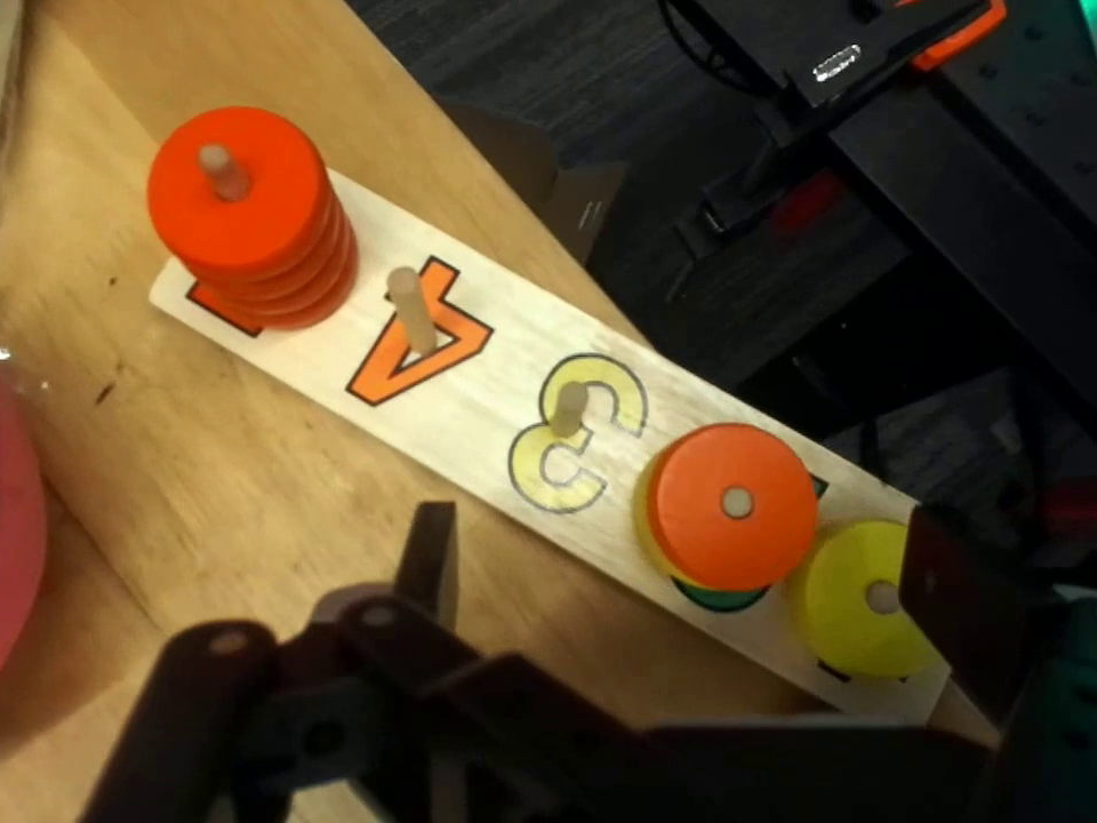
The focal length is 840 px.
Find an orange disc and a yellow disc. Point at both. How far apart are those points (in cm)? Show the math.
Orange disc: at (734, 544), depth ≈ 18.0 cm
Yellow disc: at (853, 596), depth ≈ 18.9 cm
Difference across the image ≈ 3.2 cm
Depth difference = 18.9 - 18.0 = 0.9 cm
Total distance = √(difference across the image² + depth difference²) = √(3.2² + 0.9²) = 3.3 cm
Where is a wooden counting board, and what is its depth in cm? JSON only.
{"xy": [470, 422], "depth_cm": 20.6}
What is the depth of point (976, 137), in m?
0.33
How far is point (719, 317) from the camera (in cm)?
117.8
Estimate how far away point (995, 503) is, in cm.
107.1
